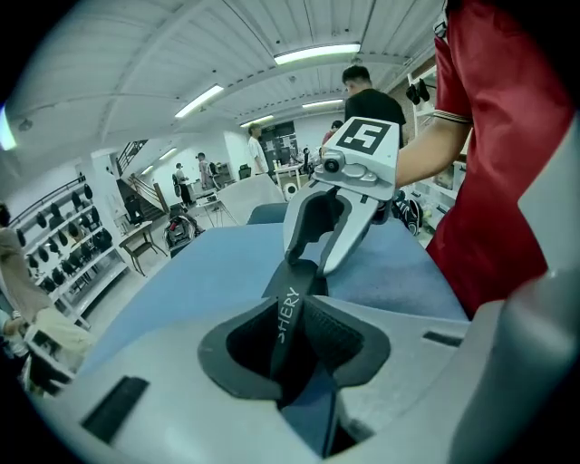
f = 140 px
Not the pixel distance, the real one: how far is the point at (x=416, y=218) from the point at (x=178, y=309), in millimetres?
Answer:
They're about 1979 mm apart.
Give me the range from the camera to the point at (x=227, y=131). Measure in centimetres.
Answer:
Around 376.6 cm.
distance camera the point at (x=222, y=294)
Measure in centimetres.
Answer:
Maybe 20.9 cm.
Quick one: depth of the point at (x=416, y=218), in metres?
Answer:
1.261 m from the camera.
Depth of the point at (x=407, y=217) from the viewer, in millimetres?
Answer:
About 1296 mm from the camera.
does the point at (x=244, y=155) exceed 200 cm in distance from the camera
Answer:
yes
